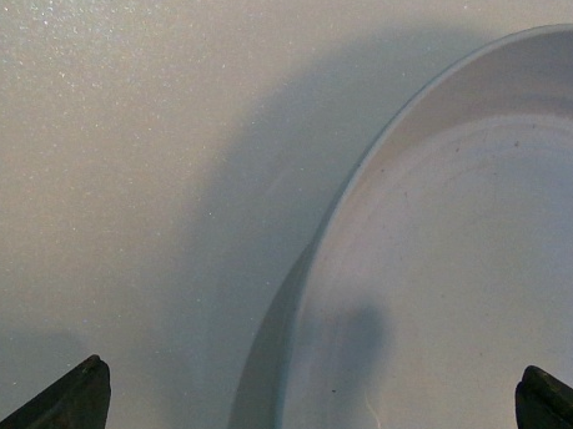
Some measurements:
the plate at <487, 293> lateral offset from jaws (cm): right 5.4
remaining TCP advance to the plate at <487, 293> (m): 0.040
